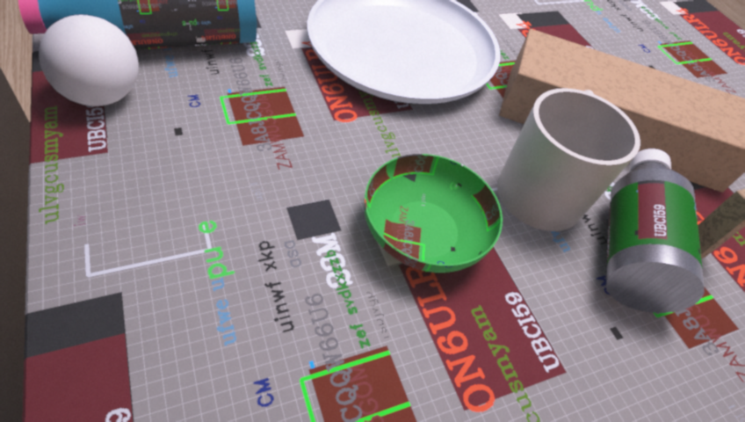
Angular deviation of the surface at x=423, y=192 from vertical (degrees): 62
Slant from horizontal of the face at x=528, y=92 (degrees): 90
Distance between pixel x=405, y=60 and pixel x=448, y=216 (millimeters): 191
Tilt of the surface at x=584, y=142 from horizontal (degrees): 89
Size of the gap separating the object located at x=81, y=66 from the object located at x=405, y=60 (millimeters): 150
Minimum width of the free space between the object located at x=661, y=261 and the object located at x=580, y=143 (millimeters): 10
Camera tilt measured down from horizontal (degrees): 52
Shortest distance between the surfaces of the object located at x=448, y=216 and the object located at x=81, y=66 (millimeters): 203
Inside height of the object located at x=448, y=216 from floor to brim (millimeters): 29
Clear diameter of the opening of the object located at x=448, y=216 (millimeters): 97
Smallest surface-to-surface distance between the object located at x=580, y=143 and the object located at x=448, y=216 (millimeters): 25
